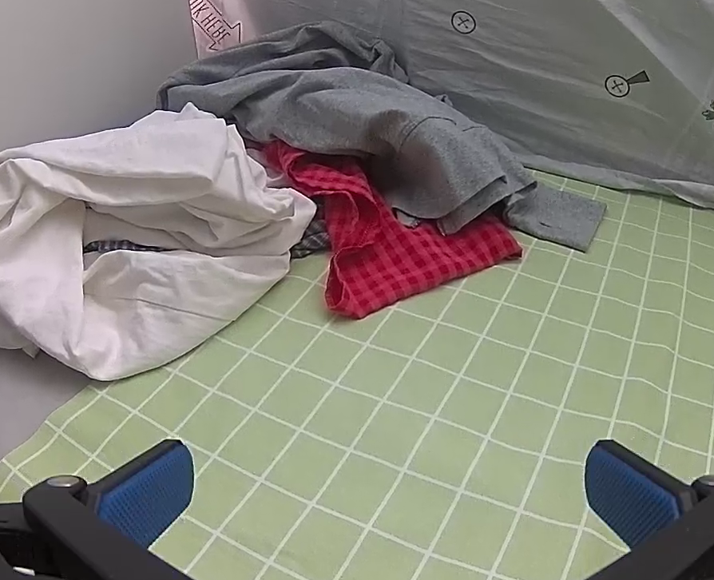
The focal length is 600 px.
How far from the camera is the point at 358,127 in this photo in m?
0.51

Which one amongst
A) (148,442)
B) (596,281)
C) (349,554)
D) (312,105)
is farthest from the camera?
(312,105)

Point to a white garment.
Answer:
[127,235]

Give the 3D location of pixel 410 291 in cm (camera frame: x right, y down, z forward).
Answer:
(4.2, 0.1, 46.0)

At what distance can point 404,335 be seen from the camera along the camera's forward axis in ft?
1.39

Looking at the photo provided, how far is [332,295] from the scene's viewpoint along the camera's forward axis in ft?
1.48

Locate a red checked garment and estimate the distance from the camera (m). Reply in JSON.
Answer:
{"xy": [406, 251], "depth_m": 0.489}

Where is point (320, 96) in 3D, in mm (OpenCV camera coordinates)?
(-35, -181, 537)

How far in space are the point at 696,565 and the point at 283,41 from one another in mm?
714

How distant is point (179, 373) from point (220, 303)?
0.209 feet

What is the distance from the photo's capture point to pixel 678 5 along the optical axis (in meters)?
0.50

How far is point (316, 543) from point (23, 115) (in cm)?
59.1

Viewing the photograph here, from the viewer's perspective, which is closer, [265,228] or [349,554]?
[349,554]

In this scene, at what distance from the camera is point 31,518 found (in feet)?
0.26

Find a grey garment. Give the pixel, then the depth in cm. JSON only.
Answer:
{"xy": [358, 123], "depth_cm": 51.0}

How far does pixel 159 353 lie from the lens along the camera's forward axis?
405 millimetres

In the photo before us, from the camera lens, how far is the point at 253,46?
2.175 ft

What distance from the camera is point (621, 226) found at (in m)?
0.56

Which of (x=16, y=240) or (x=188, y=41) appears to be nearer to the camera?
(x=16, y=240)

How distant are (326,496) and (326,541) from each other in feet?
0.10
